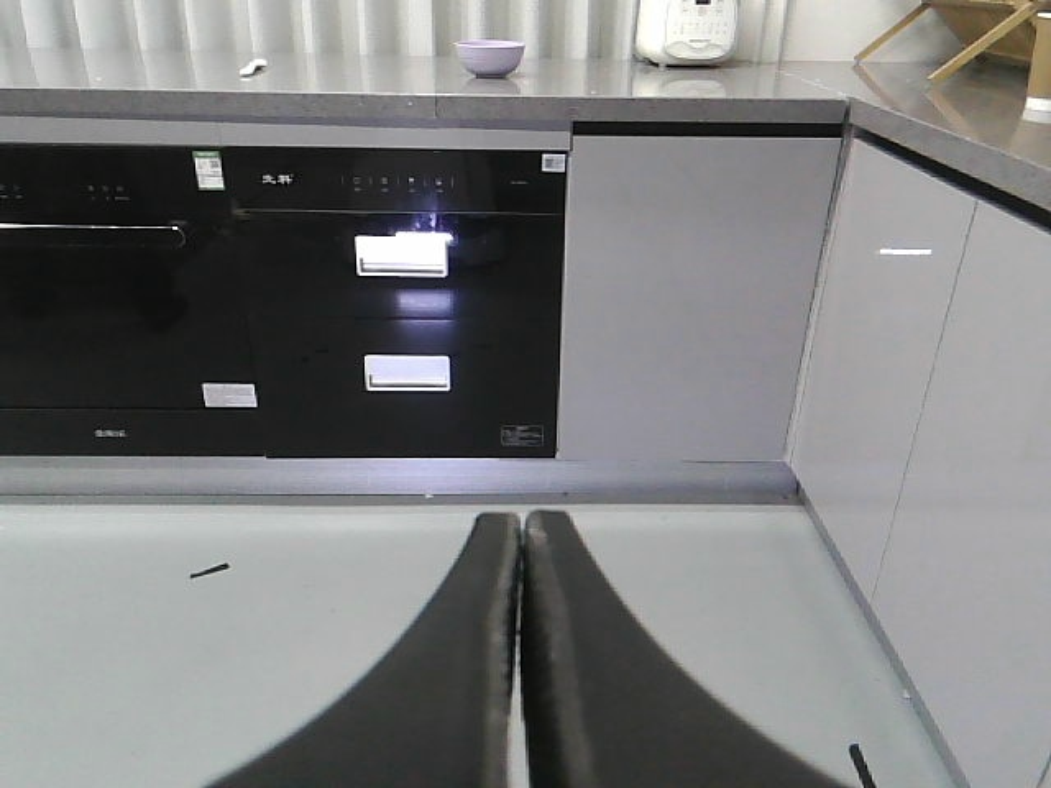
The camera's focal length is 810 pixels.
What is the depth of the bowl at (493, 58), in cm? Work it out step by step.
Real span ≈ 11.5 cm
Opposite edges: (458, 58), (521, 58)
Span in pixels = 521 − 458 = 63 px
Depth = focal length × real span ÷ span in pixels = 810 × 11.5 ÷ 63 = 147.9 cm
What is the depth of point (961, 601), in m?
1.012
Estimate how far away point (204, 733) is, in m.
1.179
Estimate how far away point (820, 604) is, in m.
1.419
